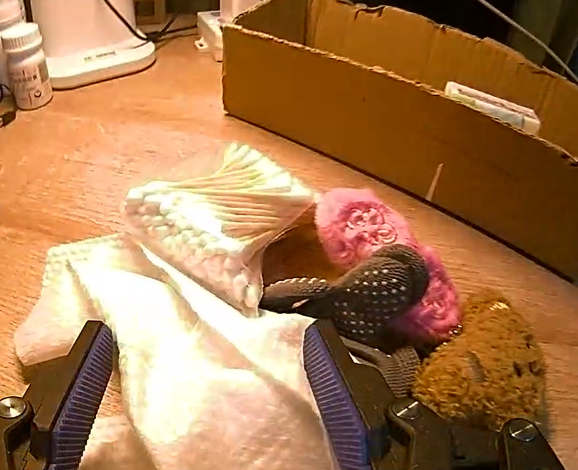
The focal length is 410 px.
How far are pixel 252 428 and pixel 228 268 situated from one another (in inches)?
2.24

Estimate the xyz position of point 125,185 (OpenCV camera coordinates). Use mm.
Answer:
(-89, -27, 212)

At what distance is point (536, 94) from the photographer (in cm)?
25.2

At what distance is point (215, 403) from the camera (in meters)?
0.106

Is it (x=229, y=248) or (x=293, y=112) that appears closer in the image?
(x=229, y=248)

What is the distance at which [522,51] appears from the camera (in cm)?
72.4

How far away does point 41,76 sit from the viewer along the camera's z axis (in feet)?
0.800

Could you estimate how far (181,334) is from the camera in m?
0.128

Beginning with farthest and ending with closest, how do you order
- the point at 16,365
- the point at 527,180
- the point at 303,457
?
the point at 527,180
the point at 16,365
the point at 303,457

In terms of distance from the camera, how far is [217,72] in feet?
1.036

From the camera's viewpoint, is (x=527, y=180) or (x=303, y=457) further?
(x=527, y=180)

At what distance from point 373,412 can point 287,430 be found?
35mm

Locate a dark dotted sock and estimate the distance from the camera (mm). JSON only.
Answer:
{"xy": [375, 291], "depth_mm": 137}

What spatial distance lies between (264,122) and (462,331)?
175 millimetres

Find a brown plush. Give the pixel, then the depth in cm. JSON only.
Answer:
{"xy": [482, 371], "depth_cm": 11.7}

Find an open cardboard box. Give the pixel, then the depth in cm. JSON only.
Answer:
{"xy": [415, 103], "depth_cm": 18.7}

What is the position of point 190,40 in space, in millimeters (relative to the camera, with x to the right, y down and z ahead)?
(-89, -188, 359)

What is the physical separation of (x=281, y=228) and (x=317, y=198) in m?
0.023

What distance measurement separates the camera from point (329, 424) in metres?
0.095

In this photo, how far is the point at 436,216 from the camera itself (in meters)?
0.224
